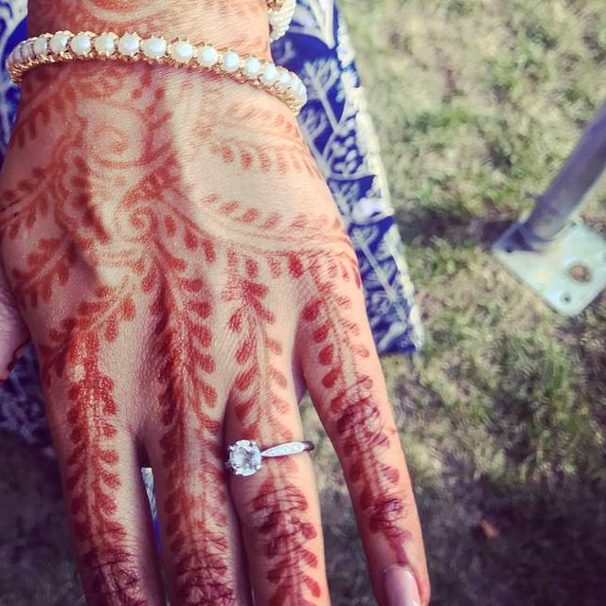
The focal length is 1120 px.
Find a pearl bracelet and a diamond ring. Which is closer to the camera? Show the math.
Pearl bracelet: pixel (157, 54), depth ~ 25.3 cm
Diamond ring: pixel (255, 455), depth ~ 23.0 cm
Depths: 23.0 < 25.3
Closer: diamond ring
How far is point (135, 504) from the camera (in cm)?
23.5
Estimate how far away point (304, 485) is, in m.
0.231
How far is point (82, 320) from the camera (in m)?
0.245
